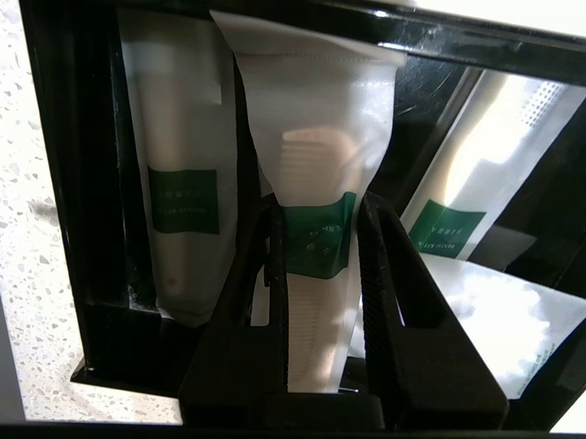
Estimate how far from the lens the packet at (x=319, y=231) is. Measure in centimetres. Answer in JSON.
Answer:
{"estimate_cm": 12.5}
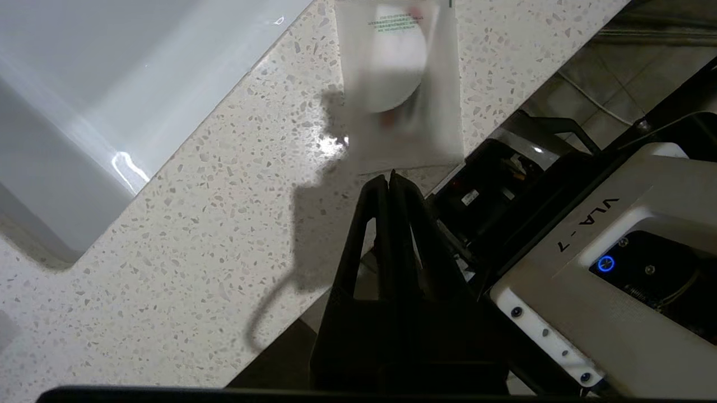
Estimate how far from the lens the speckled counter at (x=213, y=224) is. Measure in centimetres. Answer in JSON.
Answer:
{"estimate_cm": 22.8}
